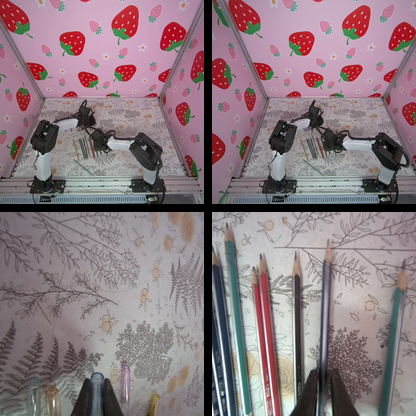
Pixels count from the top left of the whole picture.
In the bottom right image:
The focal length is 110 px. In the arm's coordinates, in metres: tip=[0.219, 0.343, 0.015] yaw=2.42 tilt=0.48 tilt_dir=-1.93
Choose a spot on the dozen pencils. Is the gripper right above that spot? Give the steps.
Dozen pencils: pixel (264, 317)
Where the gripper would land: (324, 377)
Error right in the picture ~ -0.052 m
Error up in the picture ~ 0.046 m
Picture right, in the arm's axes = (cos(yaw), sin(yaw)) = (cos(2.42), sin(2.42)) = (-0.751, 0.661)
Picture up, in the arm's axes = (-sin(yaw), cos(yaw)) = (-0.661, -0.751)
Move = error right * picture right + error up * picture up = -0.052 * (-0.751, 0.661) + 0.046 * (-0.661, -0.751) = (0.009, -0.069) m
New position = tip + move = (0.219, 0.343) + (0.009, -0.069) = (0.228, 0.274) m
Length of the move = sqrt(0.009**2 + (-0.069)**2) = 0.070 m
Lined up (within 0.02 m)? 0.070 >= 0.02, so no
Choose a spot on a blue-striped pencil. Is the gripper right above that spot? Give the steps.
Blue-striped pencil: pixel (325, 309)
Where the gripper would land: (324, 377)
Error right in the picture ~ 0.001 m
Error up in the picture ~ 0.053 m
Picture right, in the arm's axes = (cos(yaw), sin(yaw)) = (cos(2.42), sin(2.42)) = (-0.751, 0.661)
Picture up, in the arm's axes = (-sin(yaw), cos(yaw)) = (-0.661, -0.751)
Move = error right * picture right + error up * picture up = 0.001 * (-0.751, 0.661) + 0.053 * (-0.661, -0.751) = (-0.036, -0.039) m
New position = tip + move = (0.219, 0.343) + (-0.036, -0.039) = (0.183, 0.304) m
Length of the move = sqrt((-0.036)**2 + (-0.039)**2) = 0.053 m
Lined up (within 0.02 m)? 0.053 >= 0.02, so no
